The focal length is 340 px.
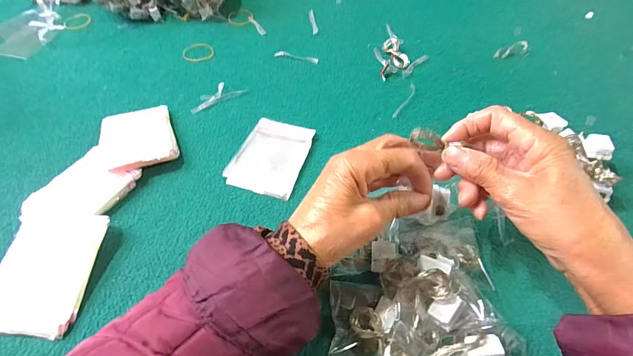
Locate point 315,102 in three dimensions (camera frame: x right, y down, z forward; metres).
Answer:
(-0.001, -0.098, 0.438)

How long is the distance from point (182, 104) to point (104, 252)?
21.1 centimetres

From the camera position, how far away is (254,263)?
215mm

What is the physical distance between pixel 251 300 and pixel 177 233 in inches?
6.44

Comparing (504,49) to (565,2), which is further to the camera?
(565,2)

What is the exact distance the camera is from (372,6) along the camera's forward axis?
0.569 metres

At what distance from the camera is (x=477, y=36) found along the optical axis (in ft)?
1.652

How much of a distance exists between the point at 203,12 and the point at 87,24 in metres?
0.199

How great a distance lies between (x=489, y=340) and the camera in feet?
0.836

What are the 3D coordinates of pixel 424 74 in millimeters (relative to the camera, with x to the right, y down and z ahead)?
(145, -139, 456)

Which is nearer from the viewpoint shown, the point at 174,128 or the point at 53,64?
the point at 174,128

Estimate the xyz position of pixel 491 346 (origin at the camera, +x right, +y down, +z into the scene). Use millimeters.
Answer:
(130, 125, 252)

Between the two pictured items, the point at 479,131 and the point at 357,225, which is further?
the point at 479,131

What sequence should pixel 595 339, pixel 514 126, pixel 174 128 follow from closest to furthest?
pixel 595 339, pixel 514 126, pixel 174 128

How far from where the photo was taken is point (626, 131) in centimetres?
37.8

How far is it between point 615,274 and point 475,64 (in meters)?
0.351

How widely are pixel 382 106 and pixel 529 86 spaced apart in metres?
0.193

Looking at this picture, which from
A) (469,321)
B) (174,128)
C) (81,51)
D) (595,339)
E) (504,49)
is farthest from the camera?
(81,51)

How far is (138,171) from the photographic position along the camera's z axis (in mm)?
373

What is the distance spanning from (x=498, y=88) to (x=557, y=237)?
289 mm

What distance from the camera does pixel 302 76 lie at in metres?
0.470

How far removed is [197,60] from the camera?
0.499m

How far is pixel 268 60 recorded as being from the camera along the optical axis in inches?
19.41
